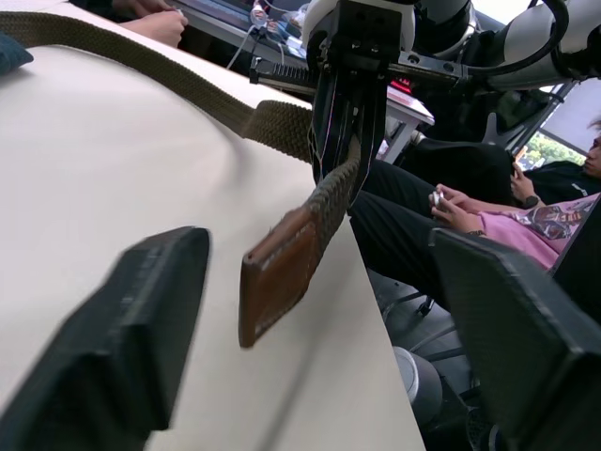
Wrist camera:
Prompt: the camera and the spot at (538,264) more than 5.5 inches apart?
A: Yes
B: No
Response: B

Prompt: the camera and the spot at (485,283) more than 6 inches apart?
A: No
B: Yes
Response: A

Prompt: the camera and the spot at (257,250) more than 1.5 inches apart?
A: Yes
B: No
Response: A

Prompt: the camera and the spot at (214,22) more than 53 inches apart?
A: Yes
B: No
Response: B

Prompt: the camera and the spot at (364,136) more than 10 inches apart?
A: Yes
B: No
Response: B

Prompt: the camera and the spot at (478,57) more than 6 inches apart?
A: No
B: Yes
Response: B

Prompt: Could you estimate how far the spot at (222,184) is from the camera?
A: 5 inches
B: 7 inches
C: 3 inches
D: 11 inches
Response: D

